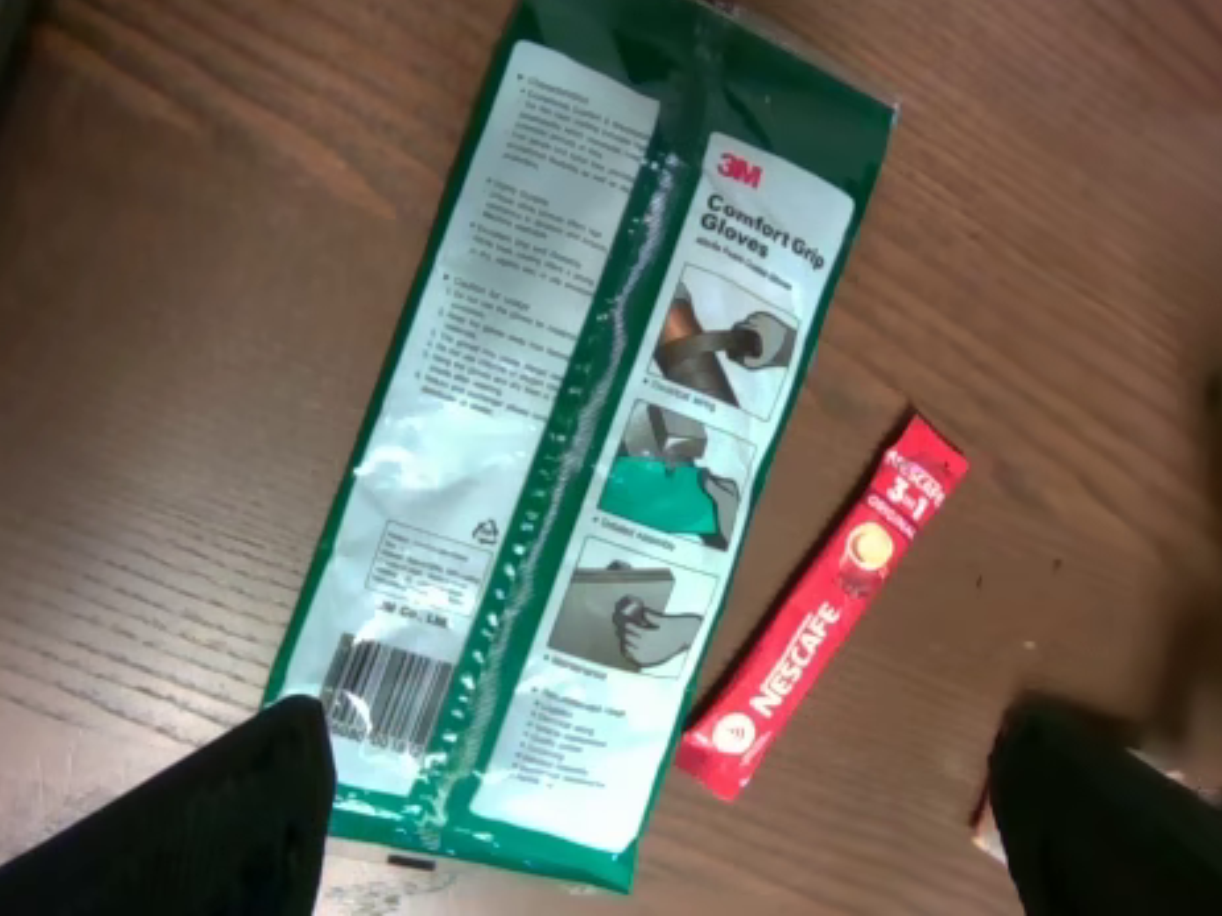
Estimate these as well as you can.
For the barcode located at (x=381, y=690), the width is 0.036 m.
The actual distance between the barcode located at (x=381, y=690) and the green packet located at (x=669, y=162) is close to 0.193 m.
